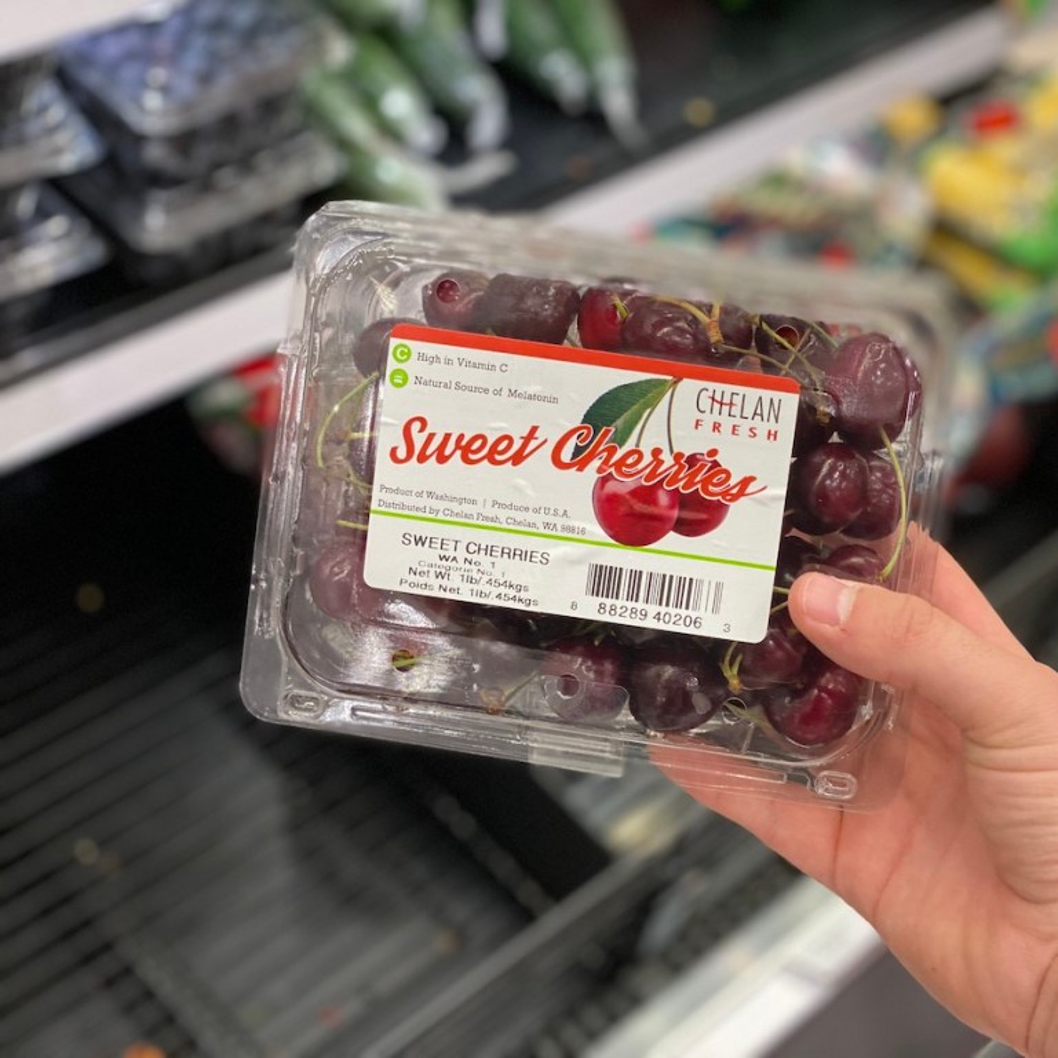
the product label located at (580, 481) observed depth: 0.518 m
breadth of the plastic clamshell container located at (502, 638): 0.174 m
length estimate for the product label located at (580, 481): 0.103 m
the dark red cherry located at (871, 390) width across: 0.024 m
